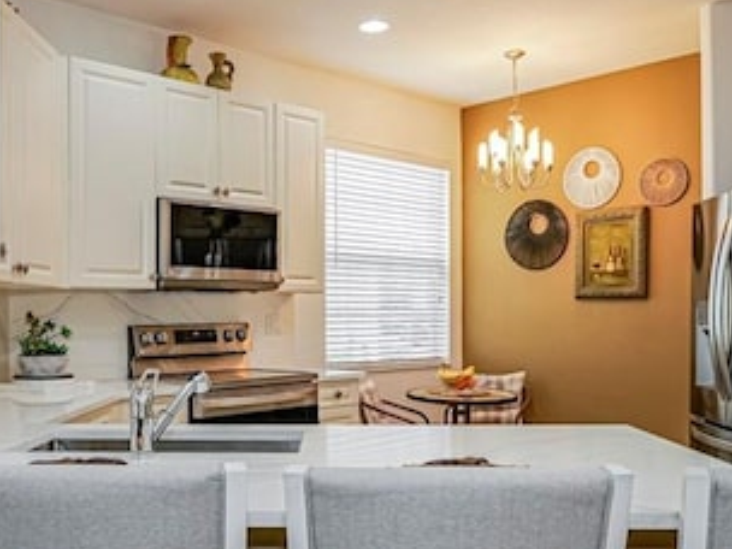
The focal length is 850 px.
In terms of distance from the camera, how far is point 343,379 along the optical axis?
188 inches

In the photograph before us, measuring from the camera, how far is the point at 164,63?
14.9 ft

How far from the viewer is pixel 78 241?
12.2 ft

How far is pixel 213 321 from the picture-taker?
4.77 meters

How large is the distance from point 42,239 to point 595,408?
370cm

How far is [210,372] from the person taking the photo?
4539mm

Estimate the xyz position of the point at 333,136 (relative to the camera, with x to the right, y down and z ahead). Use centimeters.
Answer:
(-22, -91, 553)

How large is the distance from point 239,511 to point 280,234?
143 inches

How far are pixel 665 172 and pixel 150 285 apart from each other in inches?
123

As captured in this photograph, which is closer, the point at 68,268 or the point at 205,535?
the point at 205,535

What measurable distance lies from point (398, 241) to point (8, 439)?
397cm

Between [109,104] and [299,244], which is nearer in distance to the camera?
[109,104]

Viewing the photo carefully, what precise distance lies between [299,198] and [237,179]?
19.1 inches

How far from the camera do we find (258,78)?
5.08 metres

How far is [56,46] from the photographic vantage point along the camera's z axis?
13.3 ft

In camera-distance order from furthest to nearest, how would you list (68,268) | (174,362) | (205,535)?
(174,362) > (68,268) > (205,535)

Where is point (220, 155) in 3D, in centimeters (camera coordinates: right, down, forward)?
(-77, -62, 437)

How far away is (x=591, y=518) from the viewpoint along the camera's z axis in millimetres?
1121

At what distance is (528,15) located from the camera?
4.43 metres

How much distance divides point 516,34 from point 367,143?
1.38 meters

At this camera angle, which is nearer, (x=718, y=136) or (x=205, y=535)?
(x=205, y=535)

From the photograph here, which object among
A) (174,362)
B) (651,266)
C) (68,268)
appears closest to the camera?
(68,268)

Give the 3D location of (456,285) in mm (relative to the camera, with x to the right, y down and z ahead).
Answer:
(661, 81, 6412)
